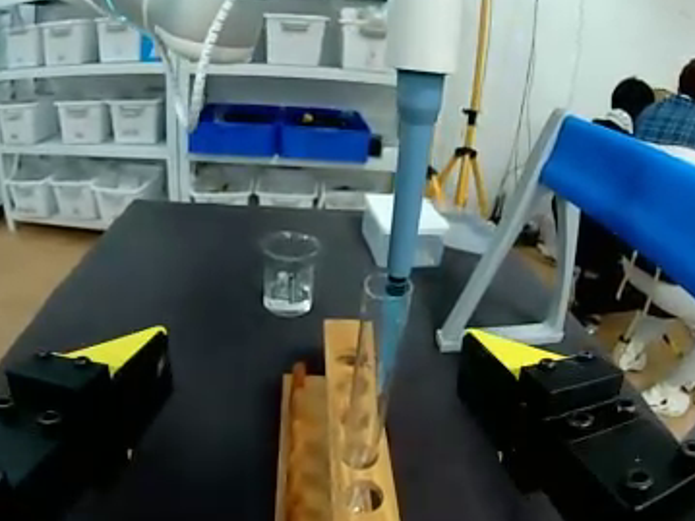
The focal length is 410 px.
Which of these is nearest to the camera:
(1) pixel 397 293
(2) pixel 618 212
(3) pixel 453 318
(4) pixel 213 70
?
(1) pixel 397 293

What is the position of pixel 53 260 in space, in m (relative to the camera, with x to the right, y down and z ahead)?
(-1.501, 0.062, 1.714)

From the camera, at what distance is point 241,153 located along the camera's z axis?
5.821 ft

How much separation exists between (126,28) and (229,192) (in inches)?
38.99

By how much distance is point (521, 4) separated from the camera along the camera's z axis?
203.5cm

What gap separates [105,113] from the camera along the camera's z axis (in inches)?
67.45

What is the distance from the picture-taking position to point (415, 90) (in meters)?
0.12

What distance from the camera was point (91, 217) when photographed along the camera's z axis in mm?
1881

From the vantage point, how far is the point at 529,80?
2255 millimetres

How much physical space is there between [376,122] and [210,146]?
1.05 m

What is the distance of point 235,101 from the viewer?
7.190ft

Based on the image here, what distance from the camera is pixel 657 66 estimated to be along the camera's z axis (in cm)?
229.7

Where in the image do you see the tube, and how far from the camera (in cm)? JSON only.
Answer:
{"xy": [366, 378], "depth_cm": 18.5}

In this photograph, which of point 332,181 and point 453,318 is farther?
point 332,181

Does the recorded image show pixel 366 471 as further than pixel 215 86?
No

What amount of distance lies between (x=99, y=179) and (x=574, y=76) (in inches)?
119.81

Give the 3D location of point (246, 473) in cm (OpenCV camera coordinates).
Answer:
(-7.5, 17.3, 28.8)

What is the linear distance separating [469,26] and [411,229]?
2428 mm
